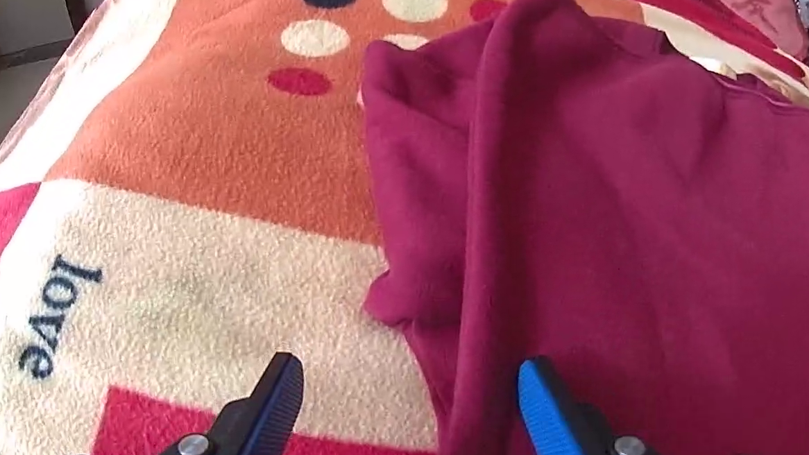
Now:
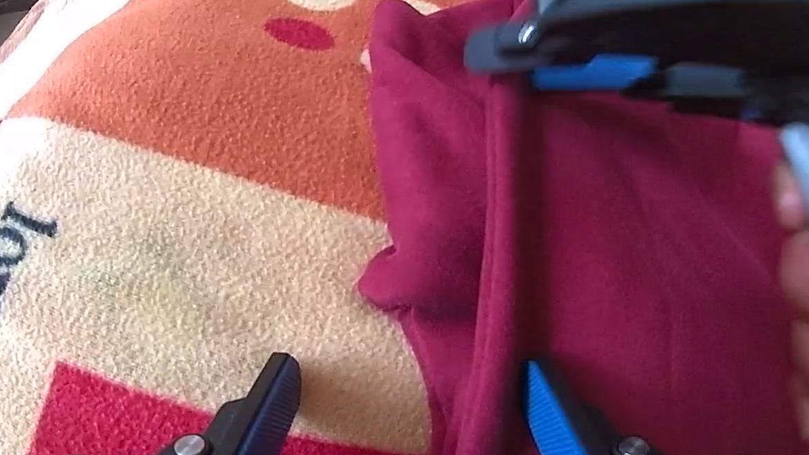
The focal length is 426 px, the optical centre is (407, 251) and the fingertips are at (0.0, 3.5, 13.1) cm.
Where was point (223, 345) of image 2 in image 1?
[250, 363]
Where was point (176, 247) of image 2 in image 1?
[206, 285]
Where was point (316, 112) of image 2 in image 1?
[318, 154]
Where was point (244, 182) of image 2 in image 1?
[260, 224]
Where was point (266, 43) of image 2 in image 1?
[269, 94]
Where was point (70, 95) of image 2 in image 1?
[101, 158]
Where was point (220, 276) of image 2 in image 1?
[244, 306]
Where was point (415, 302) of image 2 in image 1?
[415, 316]
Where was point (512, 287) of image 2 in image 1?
[495, 298]
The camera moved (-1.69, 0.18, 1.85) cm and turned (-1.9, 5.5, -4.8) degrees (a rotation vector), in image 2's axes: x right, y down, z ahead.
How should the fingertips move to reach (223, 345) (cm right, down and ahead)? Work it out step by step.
Same point in image 1: (250, 363)
Lens distortion: significant, but it mostly cancels in the depth
Corrected for the turn = (250, 363) rotated by (1.9, -5.5, 4.8) degrees = (194, 337)
Shift in x = 194 − 223 = -29 px
Pixels from centre = 194 − 407 = -213 px
Depth = (focal length × move right − pixels from centre × move ahead) / shift = (426 × (-1.69) − (-213) × 1.85) / (-29) = (-719.94 − (-394.05)) / (-29) = -325.89 / (-29) = 11.2 cm
Right of the camera ≈ -5.3 cm
Down from the camera ≈ 2.7 cm
From the fingertips = (right, down, depth) − fingertips = (-5.3, 2.7, 11.2) − (0.0, 3.5, 13.1) = (-5.3, -0.8, -1.9) cm
Is that point where the fingertips would close? no
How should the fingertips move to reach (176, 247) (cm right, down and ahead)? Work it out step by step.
Same point in image 1: (206, 285)
Lens distortion: too large to triangulate
Estimated depth ≈ 12.2 cm
Right of the camera ≈ -7.4 cm
Down from the camera ≈ -0.1 cm
From the fingertips = (right, down, depth) − fingertips = (-7.4, -0.1, 12.2) − (0.0, 3.5, 13.1) = (-7.4, -3.6, -0.9) cm
Is that point where the fingertips would close? no
